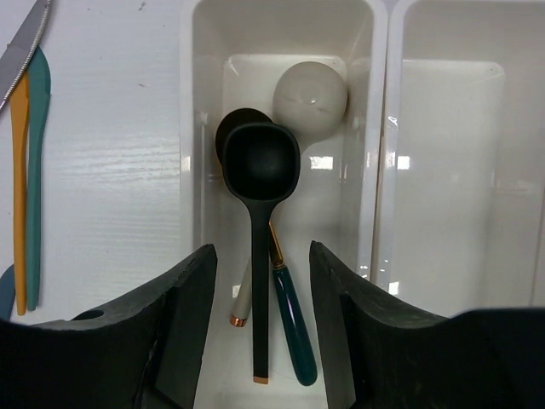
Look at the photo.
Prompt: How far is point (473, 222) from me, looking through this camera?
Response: About 0.219 meters.

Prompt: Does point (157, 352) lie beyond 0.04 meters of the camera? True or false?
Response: True.

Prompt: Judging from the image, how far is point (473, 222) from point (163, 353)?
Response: About 0.212 meters.

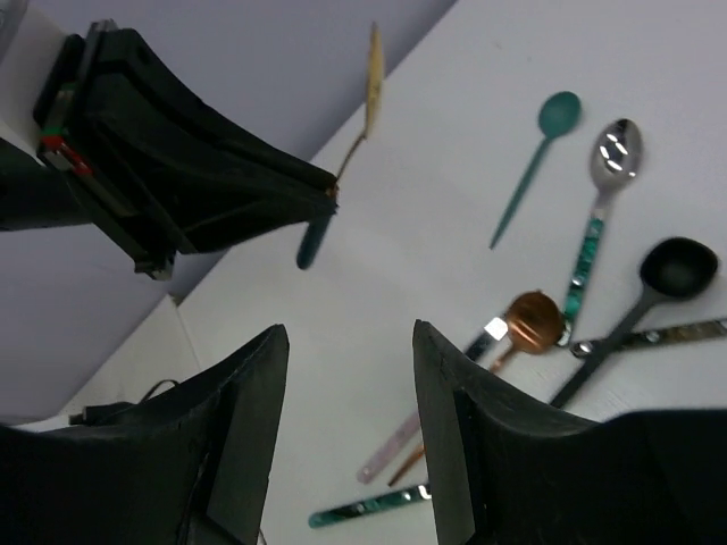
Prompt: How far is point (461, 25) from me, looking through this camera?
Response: About 0.606 meters.

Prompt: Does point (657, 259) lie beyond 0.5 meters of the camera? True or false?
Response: False.

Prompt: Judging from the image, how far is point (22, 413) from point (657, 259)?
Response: About 0.823 meters.

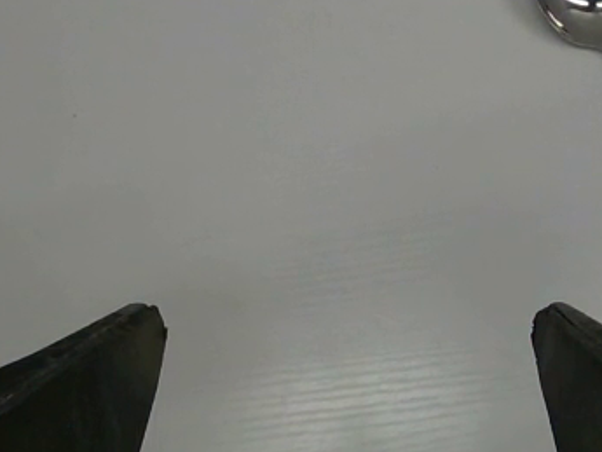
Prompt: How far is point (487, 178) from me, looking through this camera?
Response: About 0.335 meters.

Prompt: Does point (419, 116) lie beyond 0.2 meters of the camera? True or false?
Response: True.

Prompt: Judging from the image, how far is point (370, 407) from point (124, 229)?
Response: About 0.157 meters.

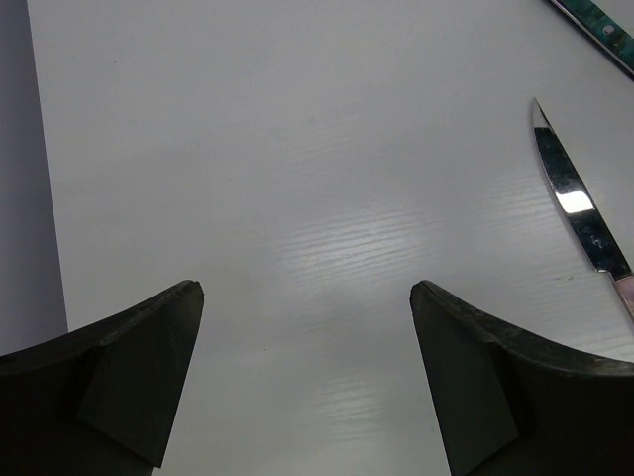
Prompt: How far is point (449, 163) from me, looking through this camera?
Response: About 0.252 meters.

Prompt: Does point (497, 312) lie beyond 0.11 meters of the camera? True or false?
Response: True.

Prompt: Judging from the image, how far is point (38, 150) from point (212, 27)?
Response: About 0.187 meters.

